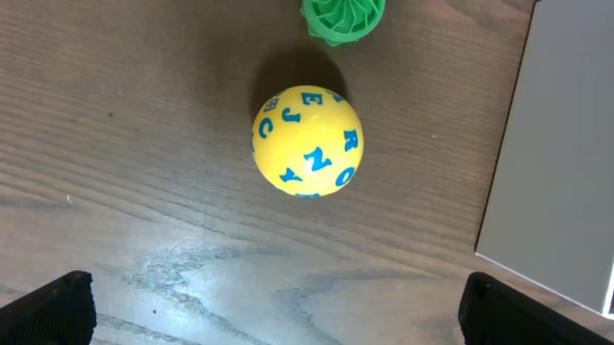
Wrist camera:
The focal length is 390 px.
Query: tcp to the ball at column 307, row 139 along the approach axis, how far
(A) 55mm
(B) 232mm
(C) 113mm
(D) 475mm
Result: C
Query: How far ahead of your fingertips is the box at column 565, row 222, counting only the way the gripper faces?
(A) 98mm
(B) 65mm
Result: A
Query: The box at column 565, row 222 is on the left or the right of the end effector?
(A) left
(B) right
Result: B
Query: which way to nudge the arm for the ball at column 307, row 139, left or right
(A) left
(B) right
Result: B
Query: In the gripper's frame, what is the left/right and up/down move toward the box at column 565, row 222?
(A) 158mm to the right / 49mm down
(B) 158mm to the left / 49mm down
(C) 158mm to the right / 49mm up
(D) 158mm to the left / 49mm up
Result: A
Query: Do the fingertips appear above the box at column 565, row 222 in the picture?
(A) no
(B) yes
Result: A
